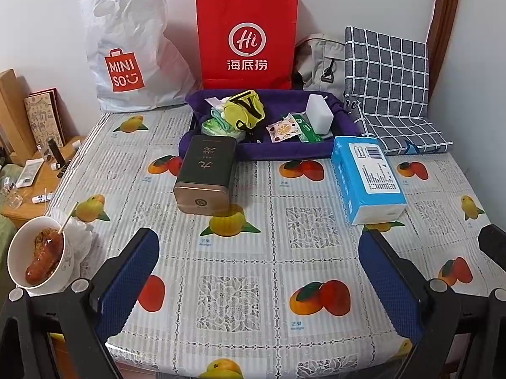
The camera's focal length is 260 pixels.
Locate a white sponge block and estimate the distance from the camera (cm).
<319, 113>, 50.9 centimeters
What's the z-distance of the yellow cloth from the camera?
48.3 centimeters
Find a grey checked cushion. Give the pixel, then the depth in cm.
<389, 86>, 57.7 centimeters
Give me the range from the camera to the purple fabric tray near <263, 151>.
47.3 centimeters
